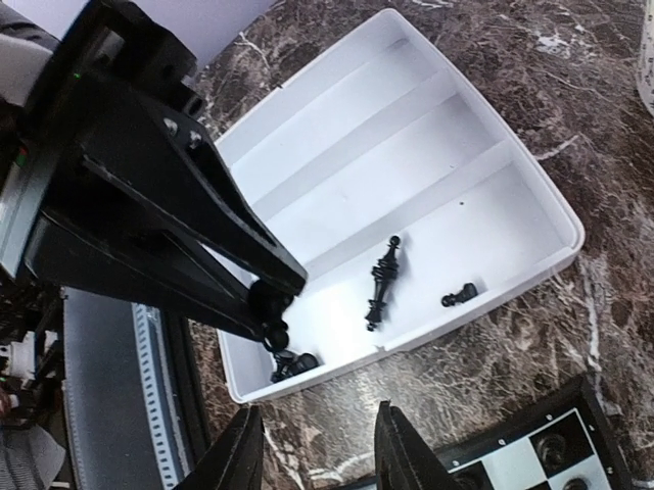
Operator: Depth reading at the held pawn at [271, 306], in cm? A rough figure will do. Just the number.
Robot: 11
Operator: distance from camera to the point at [94, 299], in cm? A rough figure will do. Just the number.
Robot: 56
Operator: how far between the held pawn at [271, 306] and the point at [94, 299]
Measure in cm. A rough figure will do. Just the number.
Robot: 61
Operator: I want to know how far the point at [541, 149] is from the camera. Measure in cm. A rough figure will do. Just the number.
Robot: 21
Operator: Could you estimate how far the point at [529, 167] is from the camera, in cm? A rough figure will do. Just the number.
Robot: 18
Operator: What's the z-distance of the point at [333, 161] from the camera, in cm? A rough figure will do. Just the number.
Robot: 29
Operator: Measure how far the point at [541, 149] and the point at [98, 47] are from each other. Measure in cm. A rough figure will do. Just the number.
Robot: 26
Operator: How far from the camera would you say the point at [103, 279] is, in cm? A rough figure will do. Just the number.
Robot: 9
